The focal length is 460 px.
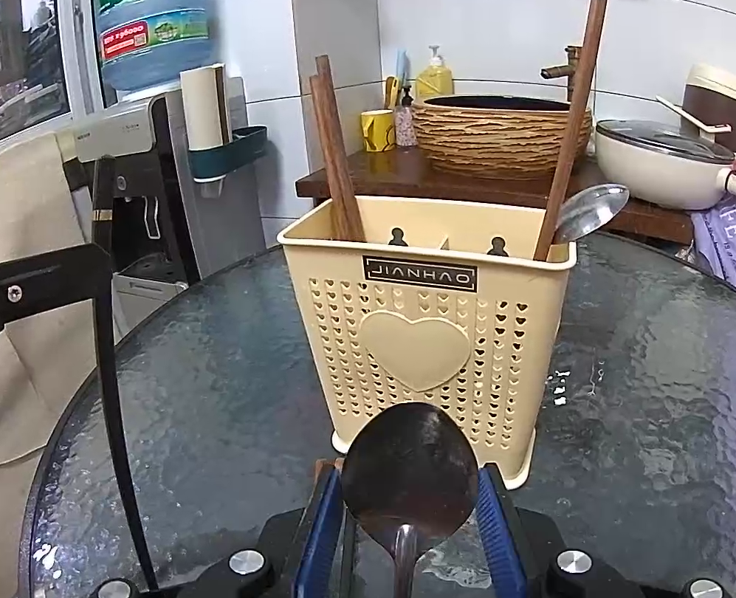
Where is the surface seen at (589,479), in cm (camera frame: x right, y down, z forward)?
(14.2, 11.4, 25.1)

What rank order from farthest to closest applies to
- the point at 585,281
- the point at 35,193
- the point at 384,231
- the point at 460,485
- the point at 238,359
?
1. the point at 35,193
2. the point at 585,281
3. the point at 238,359
4. the point at 384,231
5. the point at 460,485

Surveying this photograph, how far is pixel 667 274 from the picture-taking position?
1.582ft

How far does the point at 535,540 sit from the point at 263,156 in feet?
3.233

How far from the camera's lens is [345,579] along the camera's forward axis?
212 millimetres

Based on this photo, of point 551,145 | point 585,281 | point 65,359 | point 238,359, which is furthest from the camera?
point 65,359

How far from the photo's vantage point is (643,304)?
1.397 feet

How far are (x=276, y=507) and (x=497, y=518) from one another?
211 mm

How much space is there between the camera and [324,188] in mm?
936

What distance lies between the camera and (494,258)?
182mm

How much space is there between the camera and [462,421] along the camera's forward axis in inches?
9.53

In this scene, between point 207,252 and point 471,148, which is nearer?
point 471,148

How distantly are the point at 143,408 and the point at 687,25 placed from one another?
132.2cm

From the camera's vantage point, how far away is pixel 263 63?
3.001 ft

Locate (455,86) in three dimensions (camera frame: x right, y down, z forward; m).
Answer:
(0.225, -0.592, 1.142)

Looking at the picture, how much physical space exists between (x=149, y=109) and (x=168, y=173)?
0.463ft

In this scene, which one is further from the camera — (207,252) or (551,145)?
(207,252)

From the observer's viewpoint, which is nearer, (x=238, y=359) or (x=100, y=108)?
(x=238, y=359)

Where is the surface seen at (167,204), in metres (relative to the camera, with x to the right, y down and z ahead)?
(-0.411, -0.203, 0.859)

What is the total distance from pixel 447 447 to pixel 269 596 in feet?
0.206

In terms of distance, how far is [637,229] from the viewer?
68.4 centimetres

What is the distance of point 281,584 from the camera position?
69 millimetres

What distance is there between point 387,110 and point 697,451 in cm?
111.8
